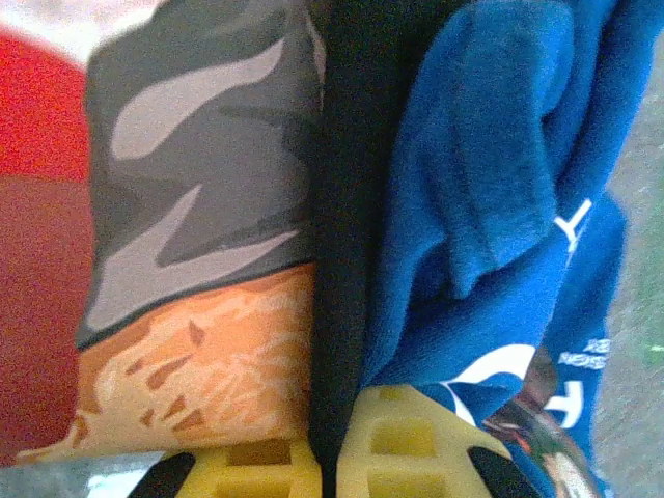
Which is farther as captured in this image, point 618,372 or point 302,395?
point 618,372

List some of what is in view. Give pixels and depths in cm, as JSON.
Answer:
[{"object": "black cloth t-shirt", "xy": [348, 209], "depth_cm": 6.5}]

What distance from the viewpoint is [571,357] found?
0.231 meters

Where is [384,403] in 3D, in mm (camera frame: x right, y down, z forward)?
(11, 29, 78)

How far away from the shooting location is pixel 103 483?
0.150 m

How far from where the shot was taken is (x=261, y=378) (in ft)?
0.220

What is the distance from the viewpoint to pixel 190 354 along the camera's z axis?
6.5 centimetres

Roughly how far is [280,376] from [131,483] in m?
0.130

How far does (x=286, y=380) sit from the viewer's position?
0.224ft

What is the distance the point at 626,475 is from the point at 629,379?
0.102 metres

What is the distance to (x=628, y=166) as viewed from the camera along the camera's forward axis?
308 millimetres

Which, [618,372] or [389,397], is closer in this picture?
[389,397]

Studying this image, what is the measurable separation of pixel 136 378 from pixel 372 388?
0.143 feet

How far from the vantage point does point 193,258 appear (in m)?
0.070

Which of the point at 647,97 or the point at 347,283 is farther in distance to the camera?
the point at 647,97

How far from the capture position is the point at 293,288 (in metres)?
0.070

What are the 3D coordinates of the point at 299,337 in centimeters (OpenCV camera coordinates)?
(-0.5, 1.5, 7.0)

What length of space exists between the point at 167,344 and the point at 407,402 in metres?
0.045
